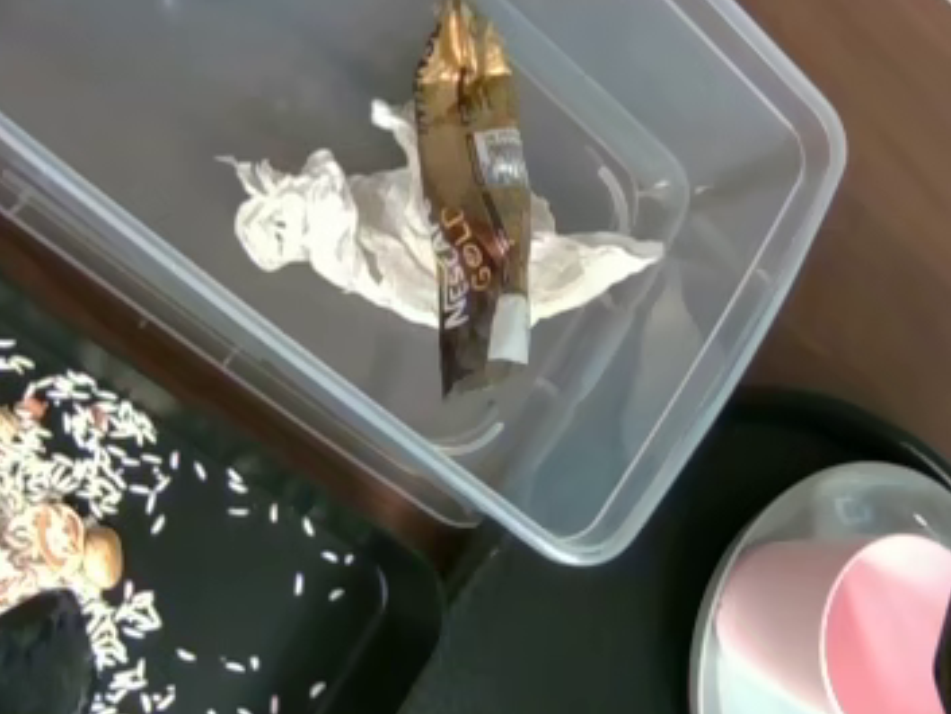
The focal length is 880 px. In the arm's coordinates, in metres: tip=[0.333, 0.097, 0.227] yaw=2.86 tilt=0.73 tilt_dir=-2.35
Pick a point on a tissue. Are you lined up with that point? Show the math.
Tissue: at (332, 243)
Going straight down, the gripper lands at: (260, 524)
Offset right in the image ≈ 0.016 m
Offset up in the image ≈ 0.097 m
Image right, in the arm's axes = (cos(yaw), sin(yaw)) = (cos(2.86), sin(2.86)) = (-0.961, 0.278)
Image up, in the arm's axes = (-sin(yaw), cos(yaw)) = (-0.278, -0.961)
Move = offset right × image right + offset up × image up = 0.016 × (-0.961, 0.278) + 0.097 × (-0.278, -0.961) = (-0.042, -0.089) m
Target = tip + move = (0.333, 0.097) + (-0.042, -0.089) = (0.291, 0.008) m
Distance to move = √((-0.042)² + (-0.089)²) = 0.098 m
Lined up (within 0.02 m)? 0.098 ≥ 0.02, so no
